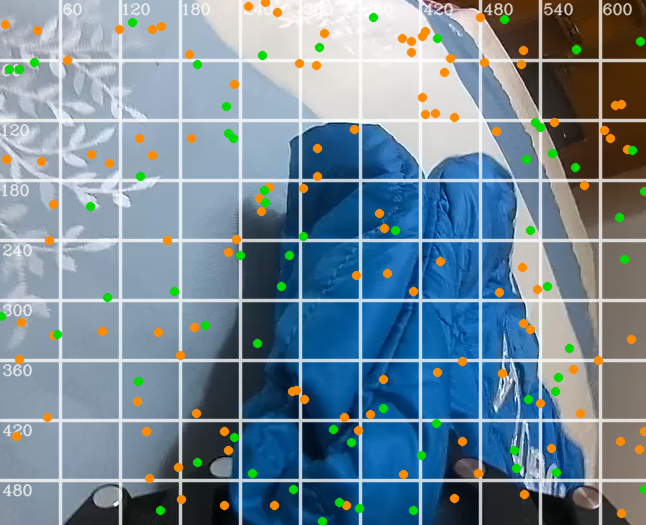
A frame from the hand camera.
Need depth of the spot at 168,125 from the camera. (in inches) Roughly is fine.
7 in
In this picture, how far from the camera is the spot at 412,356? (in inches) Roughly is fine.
3 in
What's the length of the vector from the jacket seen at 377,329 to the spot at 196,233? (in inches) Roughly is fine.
5 in
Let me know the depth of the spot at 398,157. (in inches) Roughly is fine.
5 in
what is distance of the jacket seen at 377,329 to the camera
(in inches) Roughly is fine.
3 in
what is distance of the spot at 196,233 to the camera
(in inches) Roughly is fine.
7 in
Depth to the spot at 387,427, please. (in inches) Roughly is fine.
3 in
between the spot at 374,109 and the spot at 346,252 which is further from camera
the spot at 374,109
